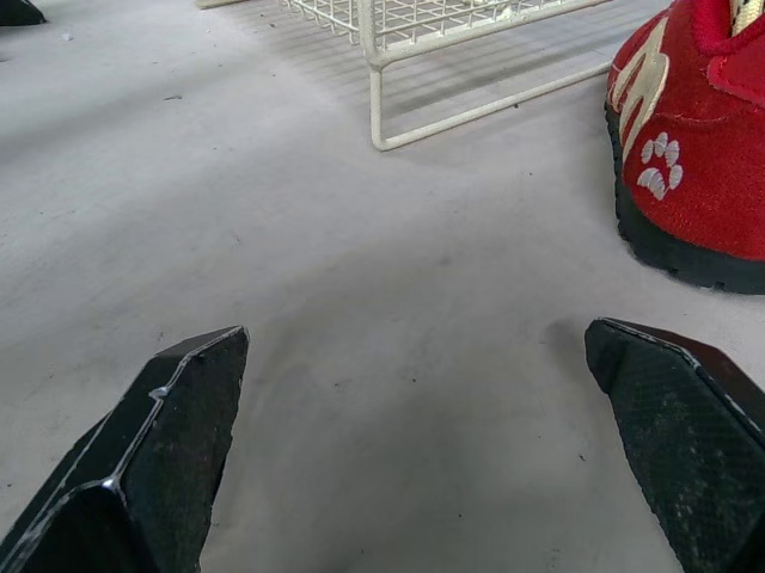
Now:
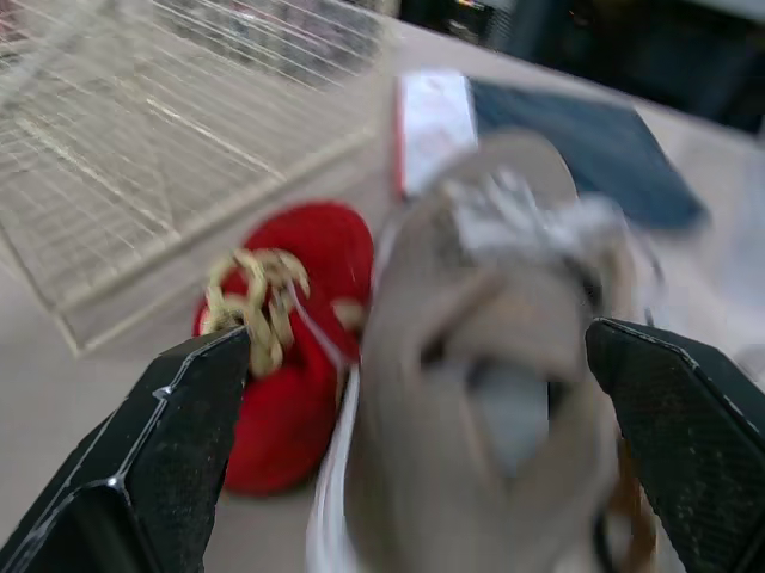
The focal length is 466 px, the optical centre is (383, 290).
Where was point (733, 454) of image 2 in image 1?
on the gripper
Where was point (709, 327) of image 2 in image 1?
out of view
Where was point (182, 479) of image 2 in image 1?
on the gripper
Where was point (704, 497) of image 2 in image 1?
on the gripper
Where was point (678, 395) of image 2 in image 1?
on the gripper
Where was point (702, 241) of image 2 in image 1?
out of view
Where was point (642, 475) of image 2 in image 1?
on the gripper
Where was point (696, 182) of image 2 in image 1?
out of view
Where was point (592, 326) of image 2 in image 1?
on the gripper
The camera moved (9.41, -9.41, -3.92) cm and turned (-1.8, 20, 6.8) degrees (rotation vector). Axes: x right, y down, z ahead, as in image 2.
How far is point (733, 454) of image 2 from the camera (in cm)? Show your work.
In image 1: it moves with the camera, so can't triangulate
Depth by eye ≈ 6.1 cm
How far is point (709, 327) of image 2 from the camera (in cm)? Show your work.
In image 1: out of view, so can't triangulate
Depth by eye ≈ 27.5 cm
